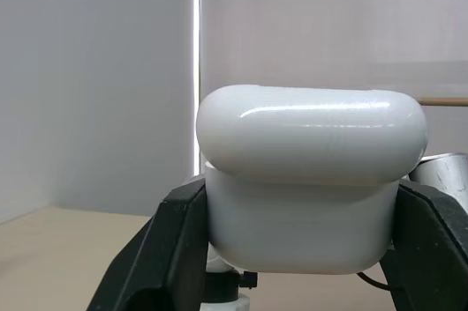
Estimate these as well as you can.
<question>Ignore everything else; how wide is the case @ 310,192? No need to be exact.</question>
<answer>5 cm</answer>
<question>How much distance separates the camera from the case @ 310,192? No need to be exact.</question>
<answer>8 cm</answer>
